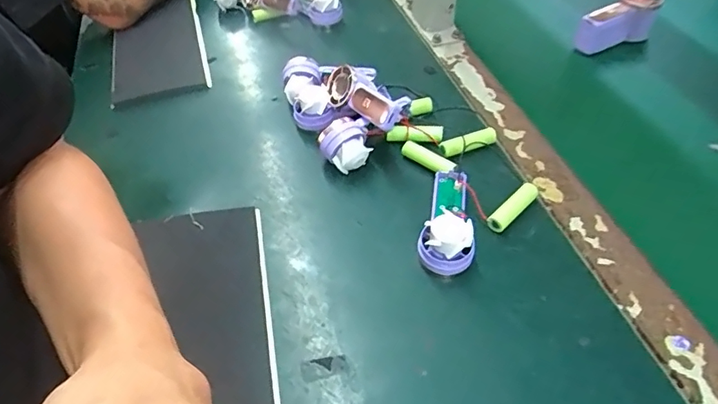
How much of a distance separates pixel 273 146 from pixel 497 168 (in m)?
0.211

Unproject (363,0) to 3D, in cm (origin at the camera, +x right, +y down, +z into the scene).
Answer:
(0.5, -28.0, 70.6)

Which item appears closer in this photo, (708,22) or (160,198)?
(160,198)

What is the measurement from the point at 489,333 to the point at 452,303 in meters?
0.032

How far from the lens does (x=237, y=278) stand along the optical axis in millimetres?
374

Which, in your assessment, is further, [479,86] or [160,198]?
[479,86]

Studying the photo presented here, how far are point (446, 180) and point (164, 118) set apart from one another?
1.028 ft

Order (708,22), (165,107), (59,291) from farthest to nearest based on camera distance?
1. (708,22)
2. (165,107)
3. (59,291)

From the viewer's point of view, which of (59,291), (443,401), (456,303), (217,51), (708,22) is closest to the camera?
(59,291)

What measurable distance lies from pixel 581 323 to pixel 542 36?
1.361 feet

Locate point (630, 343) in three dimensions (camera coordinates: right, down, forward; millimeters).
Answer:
(176, 92, 350)

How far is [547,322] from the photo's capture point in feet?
1.178

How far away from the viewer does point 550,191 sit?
1.423 ft

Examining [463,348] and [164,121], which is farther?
[164,121]

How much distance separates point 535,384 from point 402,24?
0.471 meters

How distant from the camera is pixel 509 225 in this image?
0.414 metres

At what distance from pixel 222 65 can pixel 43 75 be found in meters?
0.305

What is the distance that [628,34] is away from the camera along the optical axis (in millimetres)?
557

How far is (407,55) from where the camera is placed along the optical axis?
2.012ft

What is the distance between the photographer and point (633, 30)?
0.556 metres

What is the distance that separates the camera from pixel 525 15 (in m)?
0.655

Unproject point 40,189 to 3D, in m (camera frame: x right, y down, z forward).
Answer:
(-0.194, -0.008, 0.296)

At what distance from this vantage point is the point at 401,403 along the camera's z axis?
32.5cm
